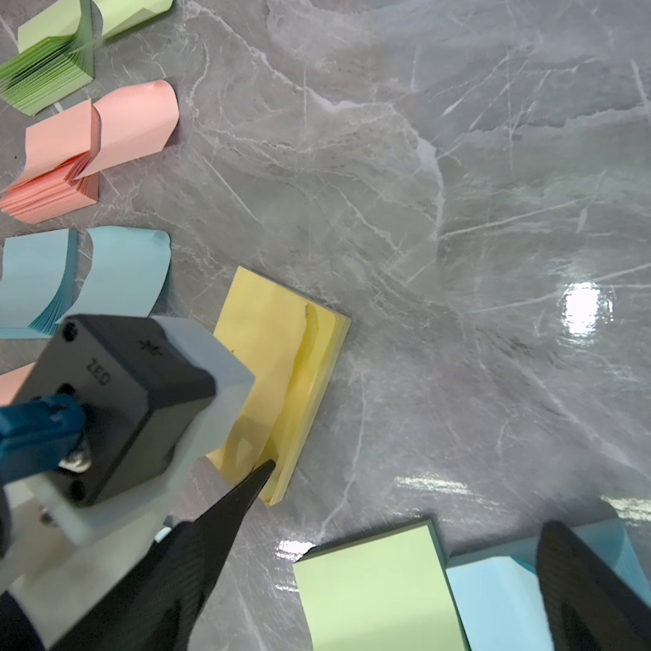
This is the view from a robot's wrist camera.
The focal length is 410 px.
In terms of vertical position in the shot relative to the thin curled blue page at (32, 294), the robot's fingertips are further down.
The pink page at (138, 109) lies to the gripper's left.
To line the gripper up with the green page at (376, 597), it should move 0.002 meters to the right and 0.118 meters down.
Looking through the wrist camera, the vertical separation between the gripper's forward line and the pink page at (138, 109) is 0.074 meters up.
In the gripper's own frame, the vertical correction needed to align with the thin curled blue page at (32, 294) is 0.042 meters down.
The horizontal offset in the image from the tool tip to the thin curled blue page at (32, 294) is 0.255 meters to the left.
